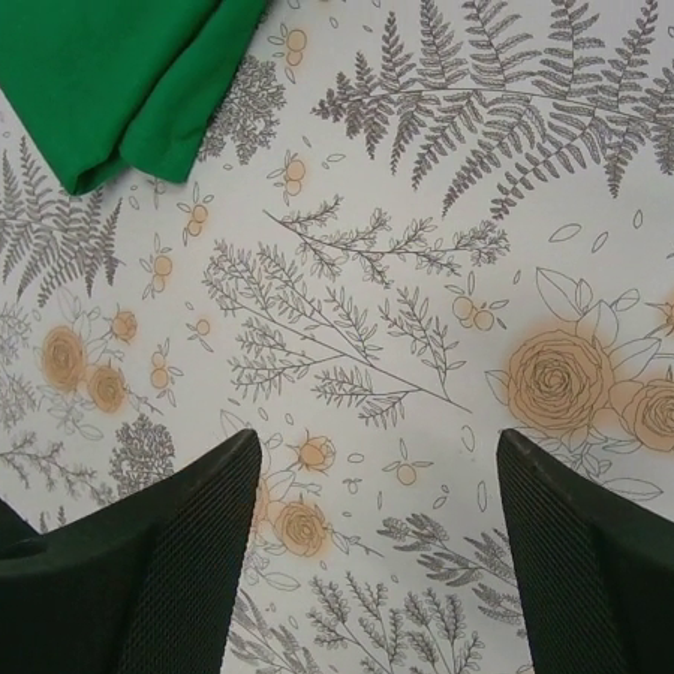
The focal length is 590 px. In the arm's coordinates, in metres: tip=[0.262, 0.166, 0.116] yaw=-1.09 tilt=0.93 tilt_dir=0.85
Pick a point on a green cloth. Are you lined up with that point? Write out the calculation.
Green cloth: at (114, 83)
Spot straight below the gripper: (489, 406)
Gap right in the picture ≈ -0.187 m
Gap up in the picture ≈ 0.157 m
Picture right, in the arm's axes = (cos(yaw), sin(yaw)) = (cos(-1.09), sin(-1.09)) = (0.462, -0.887)
Picture up, in the arm's axes = (-sin(yaw), cos(yaw)) = (0.887, 0.462)
Move = gap right × picture right + gap up × picture up = -0.187 × (0.462, -0.887) + 0.157 × (0.887, 0.462) = (0.053, 0.238) m
Target = tip + move = (0.262, 0.166) + (0.053, 0.238) = (0.315, 0.404) m
Length of the move = √(0.053² + 0.238²) = 0.244 m
Lined up (within 0.02 m)? 0.244 ≥ 0.02, so no
